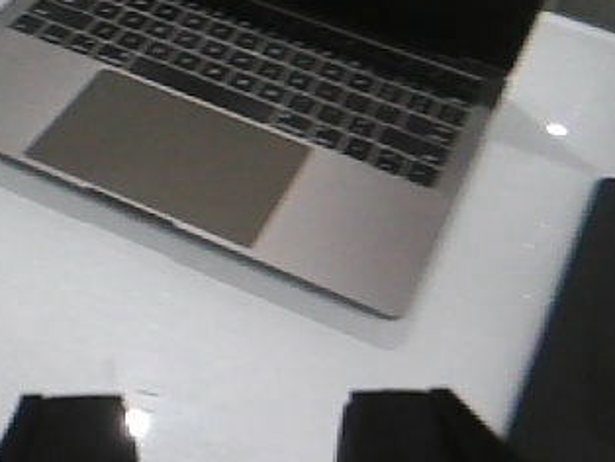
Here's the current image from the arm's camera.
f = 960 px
The surface at (87,298) appears at a camera distance of 45.9 centimetres.
Between the surface at (578,386) and the surface at (614,204), the greater distance from the camera belongs to the surface at (614,204).
Comparing the surface at (210,247) with the surface at (206,6), the nearer to the camera is the surface at (210,247).
The z-distance from the camera to the surface at (375,259) is 49.4 centimetres.
The range from the camera to the surface at (525,421) is 45.5 centimetres.
